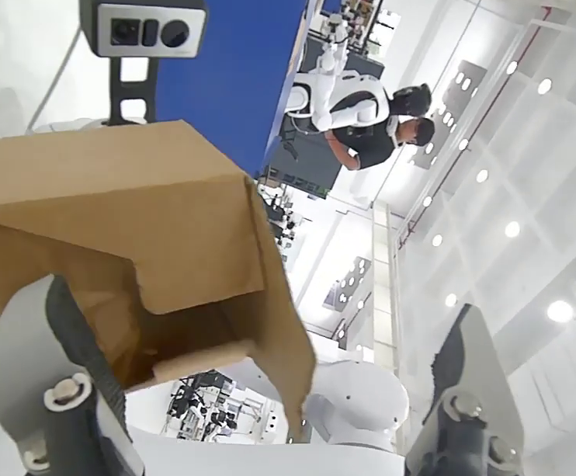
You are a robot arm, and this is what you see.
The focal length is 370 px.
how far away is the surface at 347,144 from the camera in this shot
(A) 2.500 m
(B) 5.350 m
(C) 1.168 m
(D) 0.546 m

(A)

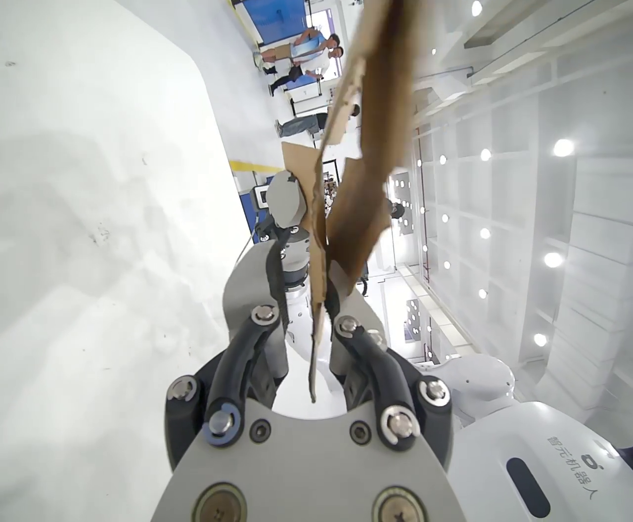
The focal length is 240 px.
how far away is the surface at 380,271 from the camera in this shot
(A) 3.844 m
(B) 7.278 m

(B)

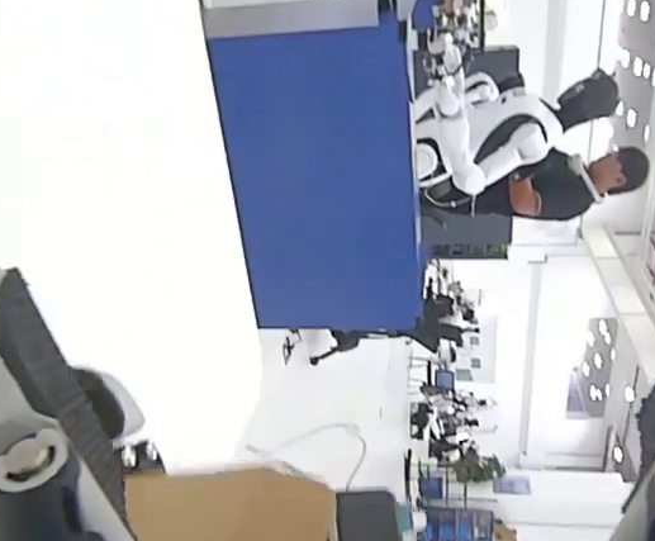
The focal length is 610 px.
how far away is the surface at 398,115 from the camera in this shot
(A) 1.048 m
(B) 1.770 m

(A)

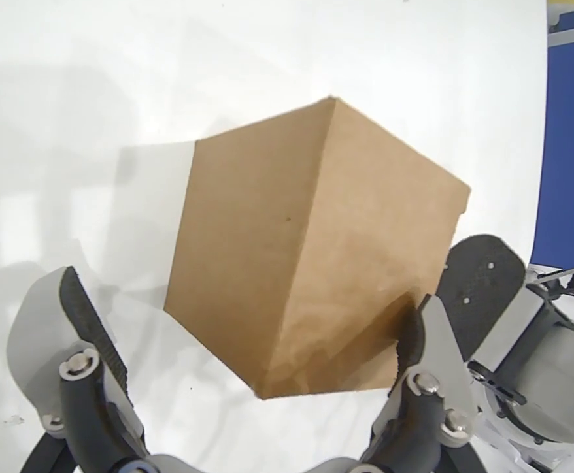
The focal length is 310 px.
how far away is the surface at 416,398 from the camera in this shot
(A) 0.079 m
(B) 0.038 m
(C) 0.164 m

(A)

